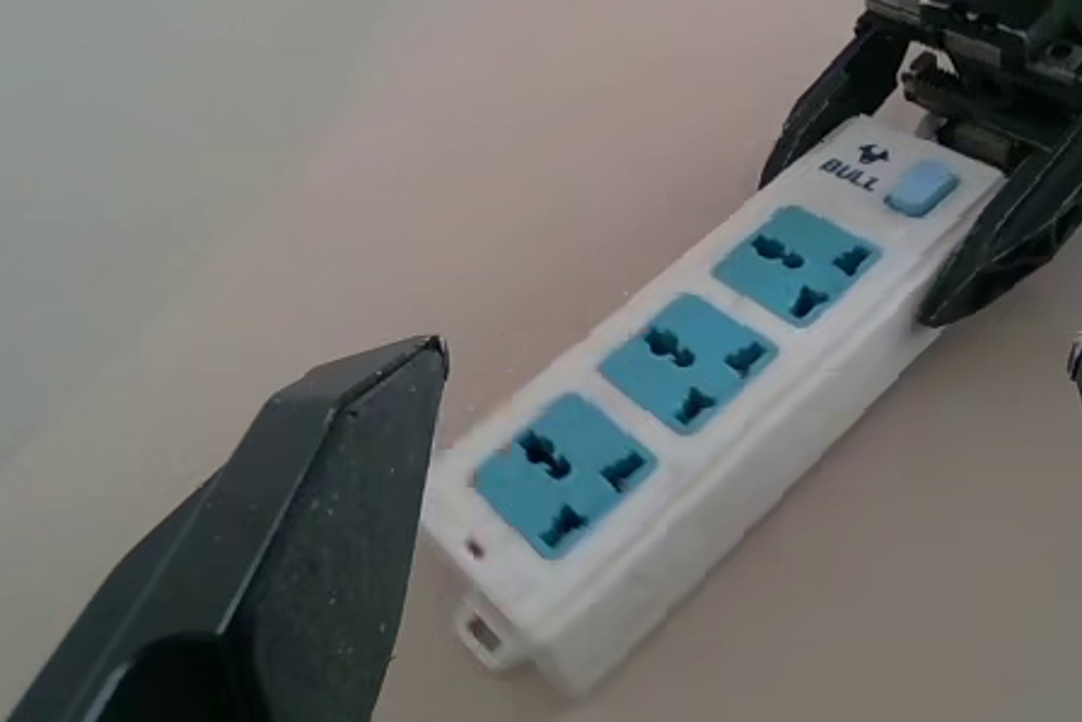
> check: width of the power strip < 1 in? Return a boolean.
False
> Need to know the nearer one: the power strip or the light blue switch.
power strip
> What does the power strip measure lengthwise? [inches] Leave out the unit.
7.3
